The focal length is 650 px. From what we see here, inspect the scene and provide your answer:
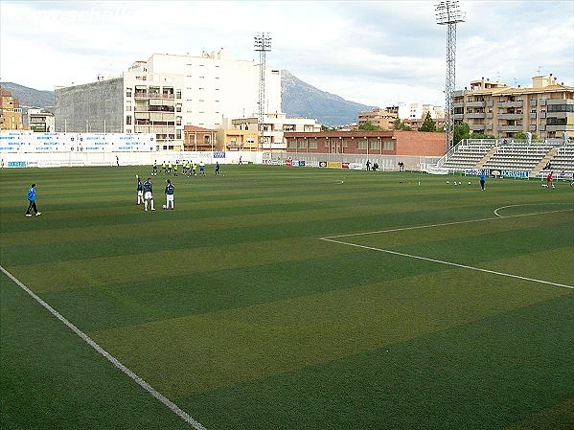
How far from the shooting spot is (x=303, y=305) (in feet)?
51.2

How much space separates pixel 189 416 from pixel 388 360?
4013mm

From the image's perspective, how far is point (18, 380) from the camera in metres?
10.8

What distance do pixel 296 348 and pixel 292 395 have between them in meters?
2.28

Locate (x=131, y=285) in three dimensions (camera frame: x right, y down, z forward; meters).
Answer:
(-4.14, 1.89, 17.47)

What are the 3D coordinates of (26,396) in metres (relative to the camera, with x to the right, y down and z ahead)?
(-4.02, 2.81, 10.10)

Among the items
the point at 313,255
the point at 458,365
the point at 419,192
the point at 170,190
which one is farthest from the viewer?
the point at 419,192

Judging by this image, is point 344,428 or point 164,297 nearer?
point 344,428

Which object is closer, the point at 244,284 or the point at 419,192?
the point at 244,284

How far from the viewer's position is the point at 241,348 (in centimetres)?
1245

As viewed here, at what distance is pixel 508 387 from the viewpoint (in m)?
10.5

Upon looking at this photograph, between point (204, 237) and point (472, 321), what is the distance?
13.7m

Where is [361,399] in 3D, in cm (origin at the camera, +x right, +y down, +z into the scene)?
(114, 282, 999)

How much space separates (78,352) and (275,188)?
40833 millimetres

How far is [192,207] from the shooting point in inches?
1467

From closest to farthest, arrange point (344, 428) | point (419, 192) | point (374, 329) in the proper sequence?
point (344, 428) < point (374, 329) < point (419, 192)

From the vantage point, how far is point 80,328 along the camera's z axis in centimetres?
1364

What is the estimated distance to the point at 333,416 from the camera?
940cm

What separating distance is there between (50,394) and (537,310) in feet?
35.3

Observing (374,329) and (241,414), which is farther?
(374,329)

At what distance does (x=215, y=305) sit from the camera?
15.5m

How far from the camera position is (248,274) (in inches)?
744

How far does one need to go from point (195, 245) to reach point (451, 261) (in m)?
9.10
